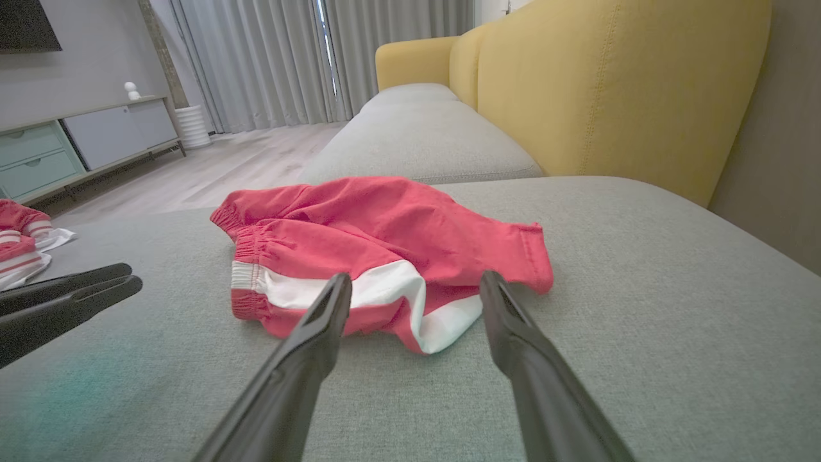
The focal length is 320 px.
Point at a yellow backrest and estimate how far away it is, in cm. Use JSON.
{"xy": [617, 82], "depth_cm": 51.5}
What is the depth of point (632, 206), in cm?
37.2
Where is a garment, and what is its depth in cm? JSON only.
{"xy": [377, 228], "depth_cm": 25.2}
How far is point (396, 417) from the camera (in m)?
0.180
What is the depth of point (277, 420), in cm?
6.1
